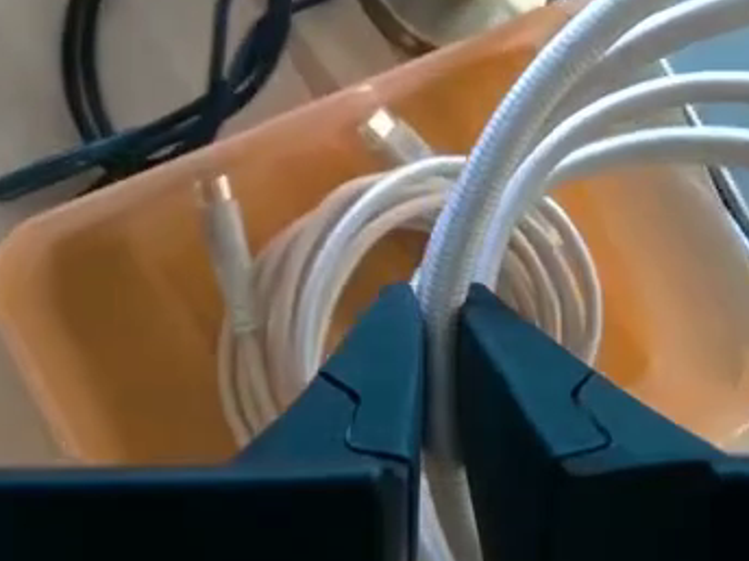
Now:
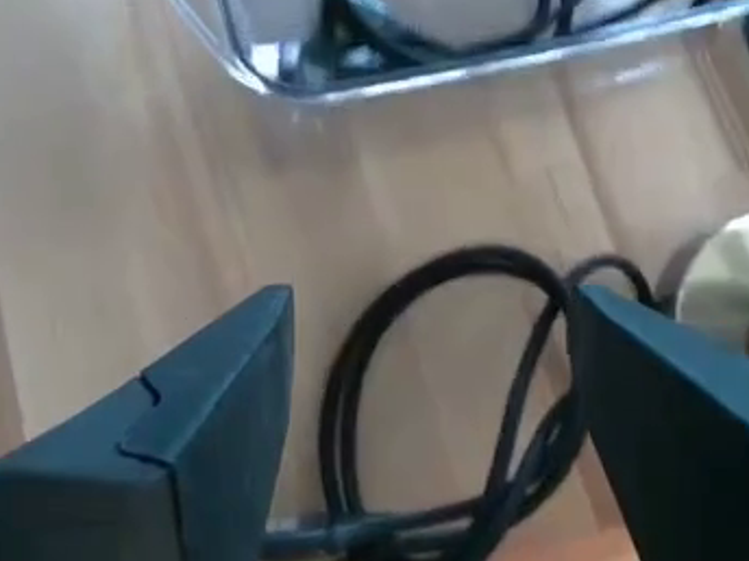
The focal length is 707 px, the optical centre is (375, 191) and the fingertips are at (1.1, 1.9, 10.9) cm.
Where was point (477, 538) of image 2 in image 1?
[201, 128]
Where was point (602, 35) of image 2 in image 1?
out of view
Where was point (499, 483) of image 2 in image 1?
[218, 84]
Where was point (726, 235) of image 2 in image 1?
out of view
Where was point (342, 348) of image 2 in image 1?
[69, 6]
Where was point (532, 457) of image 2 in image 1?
[241, 57]
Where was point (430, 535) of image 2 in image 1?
[166, 137]
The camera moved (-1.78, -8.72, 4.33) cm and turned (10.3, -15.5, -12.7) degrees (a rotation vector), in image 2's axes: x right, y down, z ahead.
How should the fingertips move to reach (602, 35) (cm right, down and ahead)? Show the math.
Same point in image 1: out of view, so can't triangulate
Estimated depth ≈ 28.8 cm
Right of the camera = (x - centre x) · depth / focal length = (602 - 375) · 28.8 / 707 = 9.2 cm
Down from the camera = (y - centre y) · depth / focal length = (35 - 191) · 28.8 / 707 = -6.4 cm
Offset = (right, down, depth) - fingertips = (9.2, -6.4, 28.8) - (1.1, 1.9, 10.9) = (8.1, -8.3, 17.9) cm
Between the fingers? no
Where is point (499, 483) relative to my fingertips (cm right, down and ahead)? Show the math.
Same point in image 1: (218, 84)
Lens distortion: small
Corrected for the turn = (218, 84) rotated by (-10.3, 15.5, 12.7) degrees = (424, 203)
Disparity in y = 203 - 483 = -280 px
Pixels from centre = 203 - 191 = 12 px
Depth = (focal length · move down - pixels from centre · move ahead) / disparity = (707 · (-8.72) - 12 · 4.33) / (-280) = (-6165.04 - 51.96) / (-280) = -6217 / (-280) = 22.2 cm
Right of the camera = (x - centre x) · depth / focal length = (499 - 375) · 22.2 / 707 = 3.9 cm
Down from the camera = (y - centre y) · depth / focal length = (483 - 191) · 22.2 / 707 = 9.2 cm
Offset = (right, down, depth) - fingertips = (3.9, 9.2, 22.2) - (1.1, 1.9, 10.9) = (2.8, 7.3, 11.3) cm
Between the fingers? no
